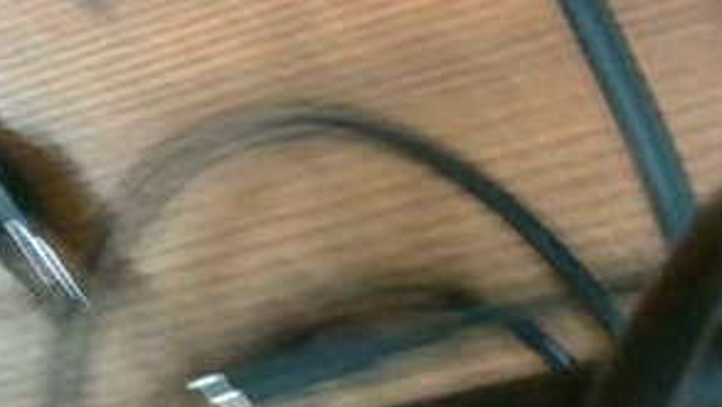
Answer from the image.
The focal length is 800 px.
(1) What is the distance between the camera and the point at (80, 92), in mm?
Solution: The point at (80, 92) sits about 136 millimetres away.
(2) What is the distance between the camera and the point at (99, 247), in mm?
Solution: The point at (99, 247) sits about 135 millimetres away.
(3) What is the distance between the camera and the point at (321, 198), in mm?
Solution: The point at (321, 198) sits about 131 millimetres away.
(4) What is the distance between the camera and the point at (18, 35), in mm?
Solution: The point at (18, 35) sits about 137 millimetres away.
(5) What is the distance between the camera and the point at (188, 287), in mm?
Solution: The point at (188, 287) sits about 134 millimetres away.
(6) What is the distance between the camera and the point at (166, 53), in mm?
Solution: The point at (166, 53) sits about 134 millimetres away.
